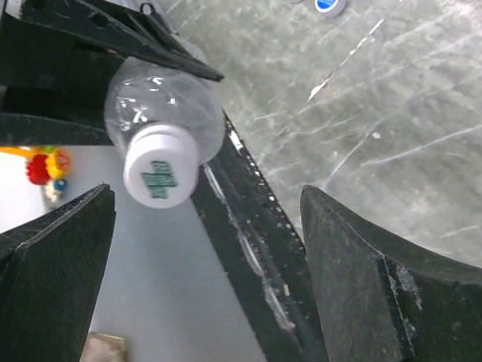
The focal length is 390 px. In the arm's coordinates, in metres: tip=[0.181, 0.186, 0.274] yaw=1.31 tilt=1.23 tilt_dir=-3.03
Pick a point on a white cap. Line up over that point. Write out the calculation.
White cap: at (160, 175)
Where the gripper would land: (437, 207)
Gap right in the picture ≈ -0.019 m
Gap up in the picture ≈ 0.007 m
Picture right, in the arm's axes = (cos(yaw), sin(yaw)) = (cos(1.31), sin(1.31)) = (0.258, 0.966)
Picture up, in the arm's axes = (-sin(yaw), cos(yaw)) = (-0.966, 0.258)
Move = gap right × picture right + gap up × picture up = -0.019 × (0.258, 0.966) + 0.007 × (-0.966, 0.258) = (-0.012, -0.017) m
New position = tip + move = (0.181, 0.186) + (-0.012, -0.017) = (0.169, 0.169) m
Length of the move = √((-0.012)² + (-0.017)²) = 0.021 m
Lined up before moving (within 0.02 m)? 0.021 ≥ 0.02, so no
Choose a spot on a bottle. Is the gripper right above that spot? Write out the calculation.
Bottle: at (165, 121)
Where the gripper would land: (437, 207)
Gap right in the picture ≈ -0.035 m
Gap up in the picture ≈ 0.035 m
Picture right, in the arm's axes = (cos(yaw), sin(yaw)) = (cos(1.31), sin(1.31)) = (0.258, 0.966)
Picture up, in the arm's axes = (-sin(yaw), cos(yaw)) = (-0.966, 0.258)
Move = gap right × picture right + gap up × picture up = -0.035 × (0.258, 0.966) + 0.035 × (-0.966, 0.258) = (-0.043, -0.025) m
New position = tip + move = (0.181, 0.186) + (-0.043, -0.025) = (0.138, 0.161) m
Length of the move = √((-0.043)² + (-0.025)²) = 0.050 m
Lined up (within 0.02 m)? 0.050 ≥ 0.02, so no
